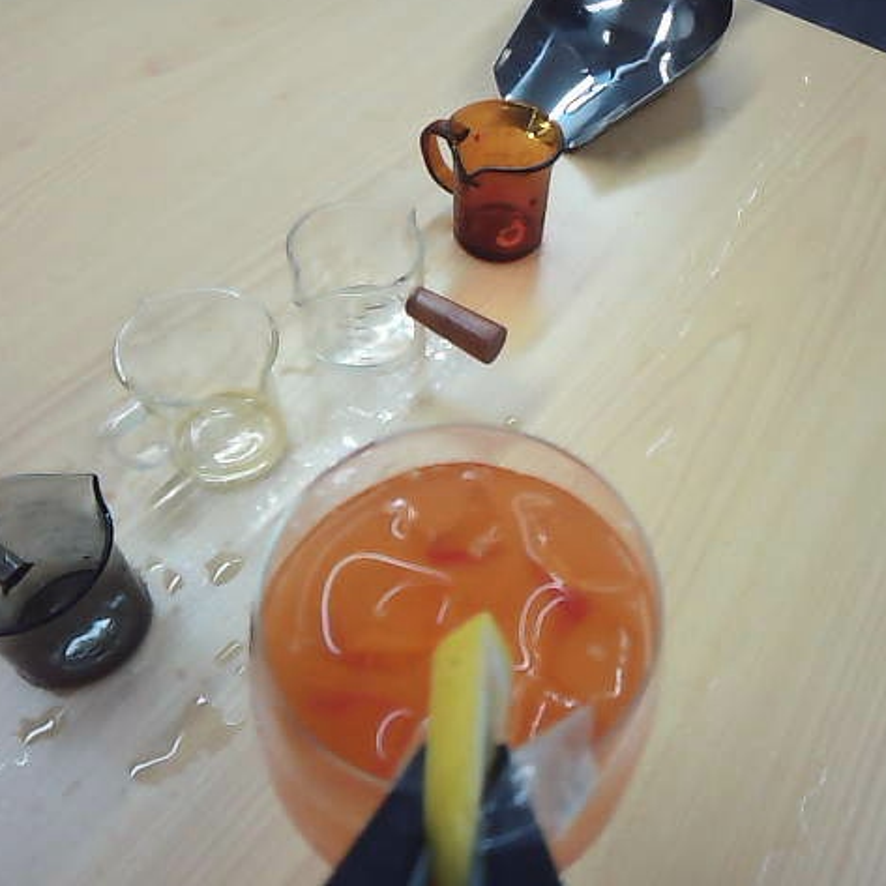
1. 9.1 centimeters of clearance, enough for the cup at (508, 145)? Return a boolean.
true
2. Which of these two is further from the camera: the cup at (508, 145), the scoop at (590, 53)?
the scoop
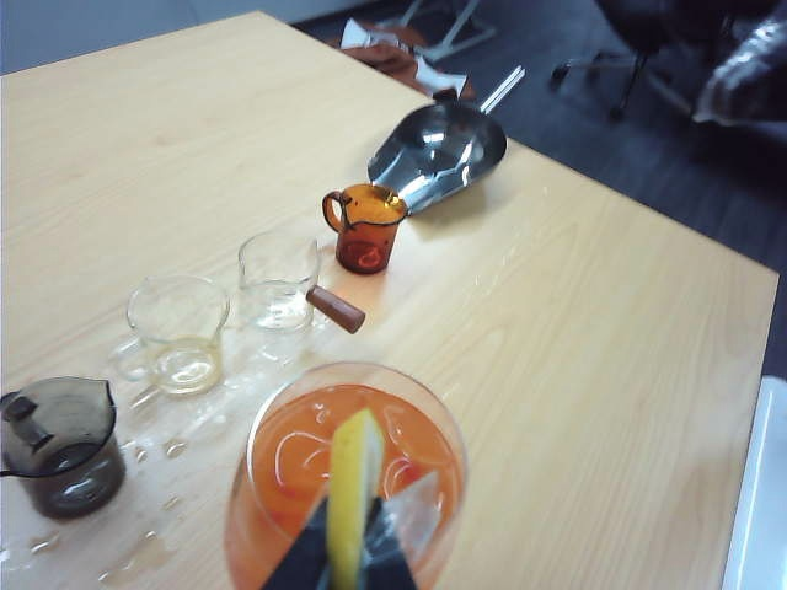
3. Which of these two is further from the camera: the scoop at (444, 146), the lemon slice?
the scoop
